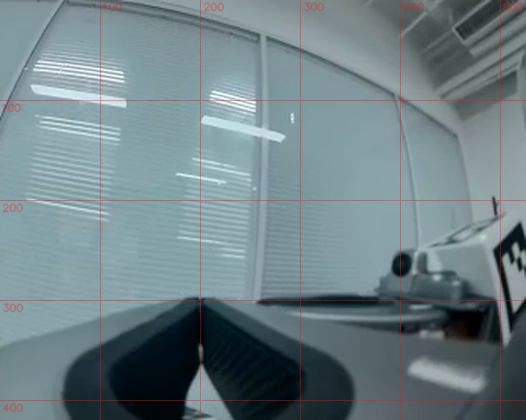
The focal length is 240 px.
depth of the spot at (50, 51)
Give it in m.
Relative to the camera, the spot at (50, 51) sits at a depth of 0.645 metres.
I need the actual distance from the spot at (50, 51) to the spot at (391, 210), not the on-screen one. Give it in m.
The distance separating the spot at (50, 51) and the spot at (391, 210) is roughly 1.988 metres.
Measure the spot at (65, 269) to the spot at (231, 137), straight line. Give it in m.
The spot at (231, 137) lies at a distance from the spot at (65, 269) of about 0.850 metres.
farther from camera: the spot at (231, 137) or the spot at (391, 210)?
Out of the spot at (231, 137) and the spot at (391, 210), the one further from the camera is the spot at (391, 210).
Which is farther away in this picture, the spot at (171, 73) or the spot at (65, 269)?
Of the spot at (171, 73) and the spot at (65, 269), the one with the larger depth is the spot at (171, 73).
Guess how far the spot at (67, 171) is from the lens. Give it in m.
Judging by eye, the spot at (67, 171) is 0.666 metres from the camera.
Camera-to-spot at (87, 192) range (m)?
The distance between the lens and the spot at (87, 192) is 0.699 metres.
